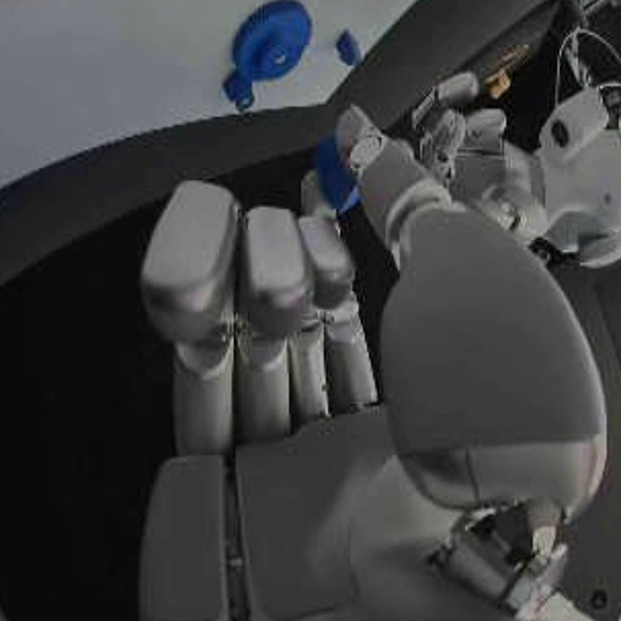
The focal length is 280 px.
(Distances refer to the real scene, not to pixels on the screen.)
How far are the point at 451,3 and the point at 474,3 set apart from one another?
0.206 ft

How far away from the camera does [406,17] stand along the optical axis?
8.74 inches

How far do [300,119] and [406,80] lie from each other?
0.799 ft

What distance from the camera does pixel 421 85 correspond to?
0.471 meters

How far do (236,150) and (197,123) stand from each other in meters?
0.095

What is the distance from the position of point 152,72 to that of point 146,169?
11.0 cm

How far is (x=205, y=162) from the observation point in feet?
0.950

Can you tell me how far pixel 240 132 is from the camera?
27.7cm

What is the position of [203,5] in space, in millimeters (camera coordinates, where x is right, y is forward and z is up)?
(-69, 110, 128)

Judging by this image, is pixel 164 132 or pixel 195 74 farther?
pixel 164 132

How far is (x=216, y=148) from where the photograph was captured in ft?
0.907

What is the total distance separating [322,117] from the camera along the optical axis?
0.373 meters

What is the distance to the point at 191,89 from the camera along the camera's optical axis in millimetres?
166

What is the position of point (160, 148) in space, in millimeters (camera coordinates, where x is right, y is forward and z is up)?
(-141, 215, 108)

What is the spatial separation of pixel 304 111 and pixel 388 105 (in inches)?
10.62

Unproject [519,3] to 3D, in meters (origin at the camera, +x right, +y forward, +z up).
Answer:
(0.355, 0.257, 0.438)

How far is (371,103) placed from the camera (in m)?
0.428

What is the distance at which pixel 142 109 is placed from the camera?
0.152 m

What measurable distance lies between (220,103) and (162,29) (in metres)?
0.094
